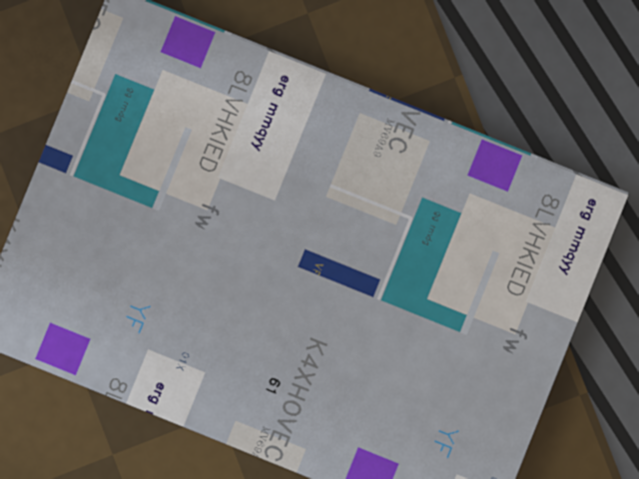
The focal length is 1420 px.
Q: At what distance from the camera does the surface at (444, 355) appear?
1. 46.9 cm
2. 27.4 cm
3. 16.0 cm
A: 1
Q: For this image, determine the depth of the surface at (205, 202).
1. 47.0 cm
2. 11.0 cm
3. 22.7 cm
A: 1
Q: How far back from the lens is the surface at (370, 243)?
1. 80.0 cm
2. 136.1 cm
3. 47.0 cm
4. 231.7 cm
A: 3
